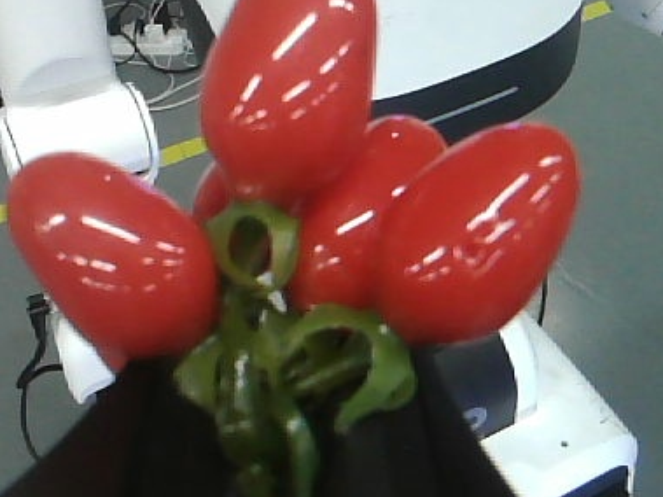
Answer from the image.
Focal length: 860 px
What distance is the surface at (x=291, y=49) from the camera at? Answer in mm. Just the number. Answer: 112
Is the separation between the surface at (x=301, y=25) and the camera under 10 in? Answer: Yes.
